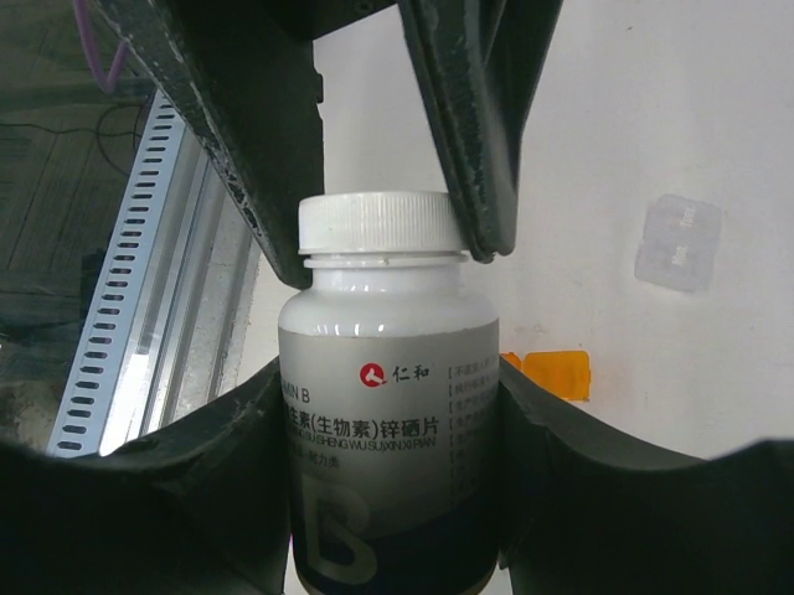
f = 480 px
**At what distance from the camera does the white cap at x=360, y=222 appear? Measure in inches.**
I'd estimate 3.7 in.

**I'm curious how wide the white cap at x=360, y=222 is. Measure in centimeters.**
My estimate is 1.2 cm.

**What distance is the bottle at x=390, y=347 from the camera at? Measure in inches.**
Depth: 3.6 in.

